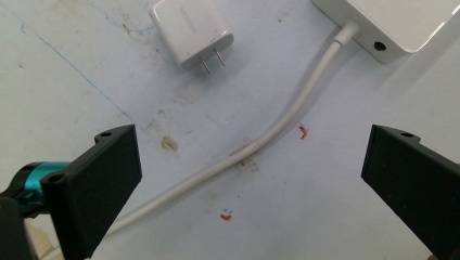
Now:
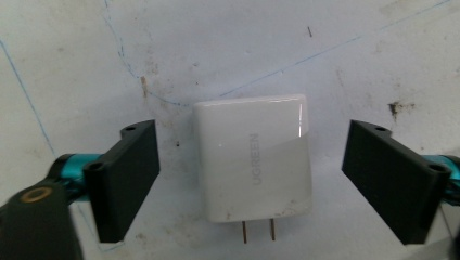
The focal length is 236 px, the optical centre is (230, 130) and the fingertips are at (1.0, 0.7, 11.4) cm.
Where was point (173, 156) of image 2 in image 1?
[157, 58]
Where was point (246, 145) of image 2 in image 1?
[180, 14]
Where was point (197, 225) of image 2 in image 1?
[188, 90]
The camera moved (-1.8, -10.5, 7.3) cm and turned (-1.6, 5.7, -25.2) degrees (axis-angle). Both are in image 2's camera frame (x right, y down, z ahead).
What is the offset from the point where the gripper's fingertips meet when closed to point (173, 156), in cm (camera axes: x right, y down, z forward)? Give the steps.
In image 1: (157, 58)
Lens distortion: small
Corrected for the turn = (157, 58) rotated by (1.6, -5.7, 25.2) degrees = (171, 18)
Parallax in y = 18 - 156 = -138 px
Pixels from centre = 18 - 130 = -112 px
Depth = (focal length · move down - pixels from centre · move ahead) / parallax = (236 · (-10.5) - (-112) · 7.3) / (-138) = (-2478 - (-817.6)) / (-138) = -1660.4 / (-138) = 12.0 cm
Right of the camera = (x - centre x) · depth / focal length = (173 - 230) · 12.0 / 236 = -2.9 cm
Down from the camera = (y - centre y) · depth / focal length = (156 - 130) · 12.0 / 236 = 1.3 cm
Offset = (right, down, depth) - fingertips = (-2.9, 1.3, 12.0) - (1.0, 0.7, 11.4) = (-3.9, 0.6, 0.6) cm
Would the fingertips close on that exact spot? maybe
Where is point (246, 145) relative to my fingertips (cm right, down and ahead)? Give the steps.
In image 1: (180, 14)
Lens distortion: small
Corrected for the turn = (180, 14) rotated by (1.6, -5.7, 25.2) degrees = (213, -12)
Parallax in y = -12 - 145 = -157 px
Pixels from centre = -12 - 130 = -142 px
Depth = (focal length · move down - pixels from centre · move ahead) / parallax = (236 · (-10.5) - (-142) · 7.3) / (-157) = (-2478 - (-1036.6)) / (-157) = -1441.4 / (-157) = 9.2 cm
Right of the camera = (x - centre x) · depth / focal length = (246 - 230) · 9.2 / 236 = 0.6 cm
Down from the camera = (y - centre y) · depth / focal length = (145 - 130) · 9.2 / 236 = 0.6 cm
Offset = (right, down, depth) - fingertips = (0.6, 0.6, 9.2) - (1.0, 0.7, 11.4) = (-0.4, -0.1, -2.2) cm
Would the fingertips close on that exact spot? yes
